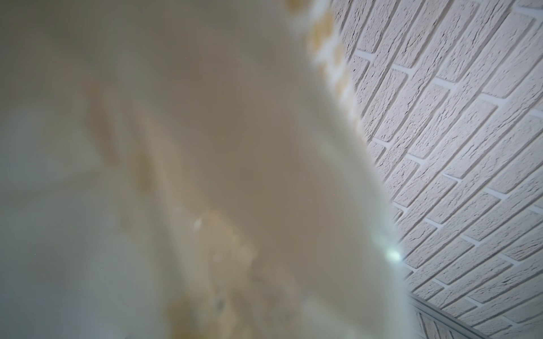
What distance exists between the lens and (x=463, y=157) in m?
0.474

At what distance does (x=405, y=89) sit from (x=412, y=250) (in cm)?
47.6

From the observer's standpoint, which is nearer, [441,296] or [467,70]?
[467,70]

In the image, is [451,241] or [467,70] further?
[451,241]

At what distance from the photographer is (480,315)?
0.611 meters

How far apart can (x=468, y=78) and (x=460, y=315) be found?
2.341 ft

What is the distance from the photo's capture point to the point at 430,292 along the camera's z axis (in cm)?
64.7

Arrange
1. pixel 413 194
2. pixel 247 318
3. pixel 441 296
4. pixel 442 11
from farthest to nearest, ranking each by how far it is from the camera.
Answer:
pixel 441 296 → pixel 413 194 → pixel 442 11 → pixel 247 318

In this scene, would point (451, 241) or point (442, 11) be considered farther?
point (451, 241)

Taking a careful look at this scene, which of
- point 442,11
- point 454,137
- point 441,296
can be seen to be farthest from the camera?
point 441,296

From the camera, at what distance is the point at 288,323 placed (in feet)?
0.197

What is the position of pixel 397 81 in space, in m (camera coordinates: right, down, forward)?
(0.333, -0.197, 0.471)

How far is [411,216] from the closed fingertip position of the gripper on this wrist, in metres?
0.666

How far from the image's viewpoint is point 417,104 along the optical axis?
472 millimetres

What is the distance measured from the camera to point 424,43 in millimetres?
427

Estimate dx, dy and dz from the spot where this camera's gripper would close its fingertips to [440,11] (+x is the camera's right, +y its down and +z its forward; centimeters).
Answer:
(37.2, -35.4, 30.3)

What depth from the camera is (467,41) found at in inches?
15.65

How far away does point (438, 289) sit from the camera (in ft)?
2.068

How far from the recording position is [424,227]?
57.4 centimetres

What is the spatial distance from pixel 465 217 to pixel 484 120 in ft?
0.821

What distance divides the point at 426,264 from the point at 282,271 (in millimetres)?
731

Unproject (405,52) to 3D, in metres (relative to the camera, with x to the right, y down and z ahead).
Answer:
(0.335, -0.249, 0.446)

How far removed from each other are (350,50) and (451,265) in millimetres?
672

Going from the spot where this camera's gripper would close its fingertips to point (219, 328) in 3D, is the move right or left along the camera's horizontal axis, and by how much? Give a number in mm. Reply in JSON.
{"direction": "left", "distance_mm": 25}

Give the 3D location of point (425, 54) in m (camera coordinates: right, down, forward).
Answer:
(0.370, -0.238, 0.432)

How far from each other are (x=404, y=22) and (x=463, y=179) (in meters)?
0.393

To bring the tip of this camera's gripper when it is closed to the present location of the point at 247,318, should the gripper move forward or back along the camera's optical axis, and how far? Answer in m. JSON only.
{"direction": "back", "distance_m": 0.030}
